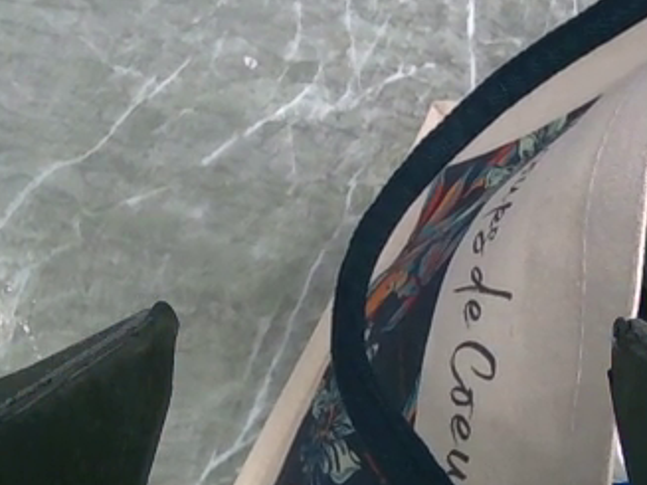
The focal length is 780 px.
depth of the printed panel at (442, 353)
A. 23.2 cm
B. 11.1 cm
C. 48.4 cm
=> A
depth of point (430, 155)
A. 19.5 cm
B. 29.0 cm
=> B
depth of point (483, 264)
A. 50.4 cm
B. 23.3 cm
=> B
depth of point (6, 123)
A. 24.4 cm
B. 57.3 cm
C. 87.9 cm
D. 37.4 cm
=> D
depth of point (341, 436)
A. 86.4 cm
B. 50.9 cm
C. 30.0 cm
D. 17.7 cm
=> C
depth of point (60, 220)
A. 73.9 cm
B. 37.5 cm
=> B
